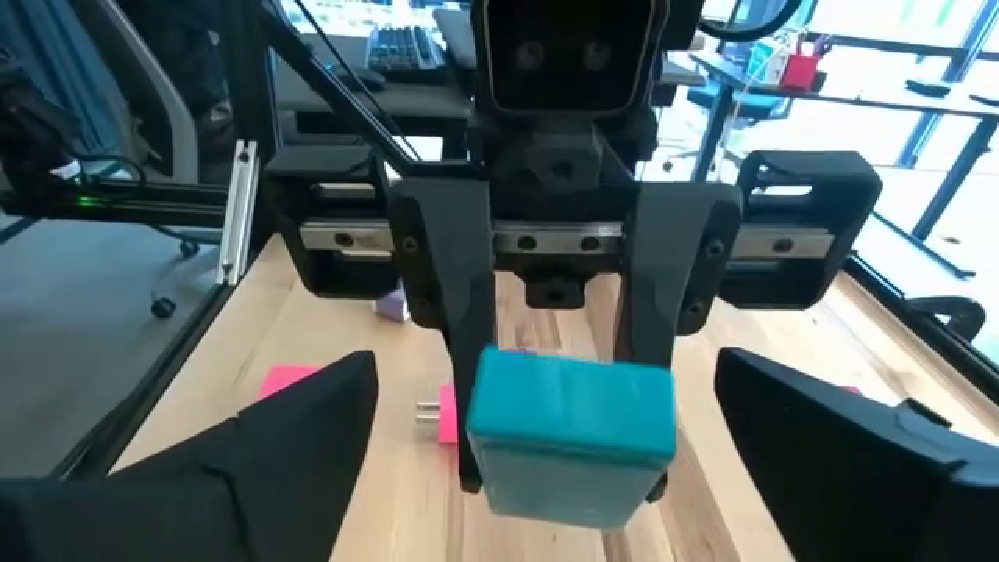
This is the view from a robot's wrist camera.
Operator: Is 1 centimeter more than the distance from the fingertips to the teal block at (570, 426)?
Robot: no
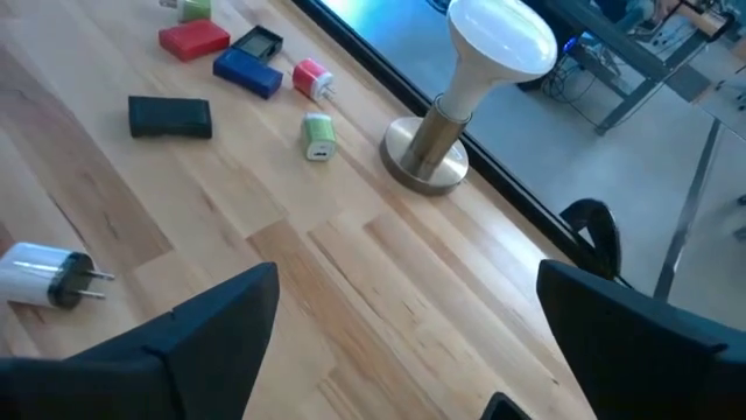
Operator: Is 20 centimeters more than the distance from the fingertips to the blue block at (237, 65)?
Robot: no
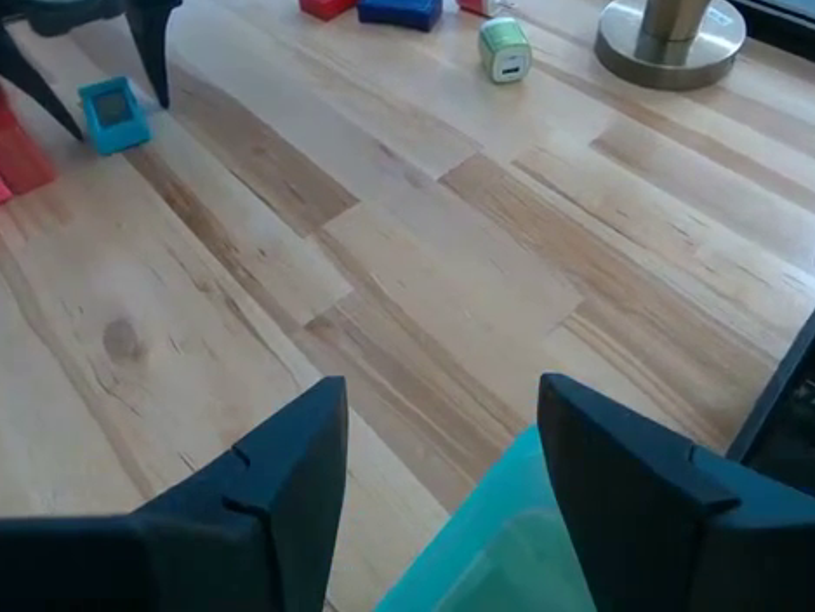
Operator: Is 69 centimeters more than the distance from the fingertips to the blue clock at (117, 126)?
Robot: yes
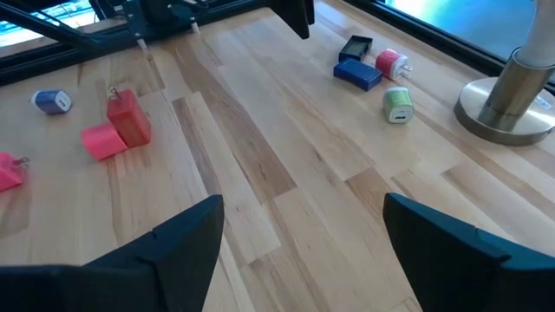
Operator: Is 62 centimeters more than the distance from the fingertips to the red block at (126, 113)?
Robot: yes
